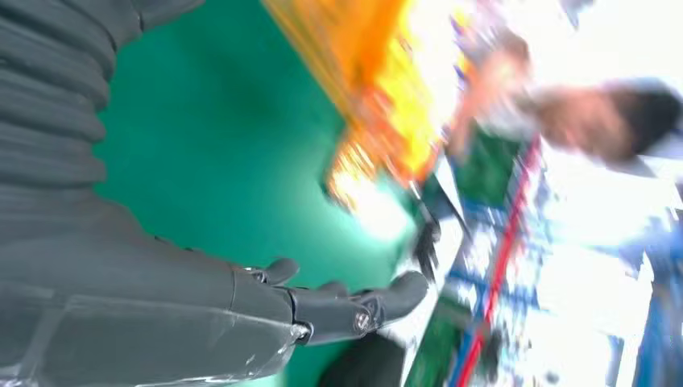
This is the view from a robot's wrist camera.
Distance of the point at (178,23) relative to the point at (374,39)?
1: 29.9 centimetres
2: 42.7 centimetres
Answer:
1
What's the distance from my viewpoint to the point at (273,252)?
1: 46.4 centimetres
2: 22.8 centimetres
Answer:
1
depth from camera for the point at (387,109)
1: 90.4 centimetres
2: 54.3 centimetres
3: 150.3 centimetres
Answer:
2
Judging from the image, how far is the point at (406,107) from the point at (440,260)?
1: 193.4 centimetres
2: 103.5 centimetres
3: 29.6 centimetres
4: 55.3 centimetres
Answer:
4
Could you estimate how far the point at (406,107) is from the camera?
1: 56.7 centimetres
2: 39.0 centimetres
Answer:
1
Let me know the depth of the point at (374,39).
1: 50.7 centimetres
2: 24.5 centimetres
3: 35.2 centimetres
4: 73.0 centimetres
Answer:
1
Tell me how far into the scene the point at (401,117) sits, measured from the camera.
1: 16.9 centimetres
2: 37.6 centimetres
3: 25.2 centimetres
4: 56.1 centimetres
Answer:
4
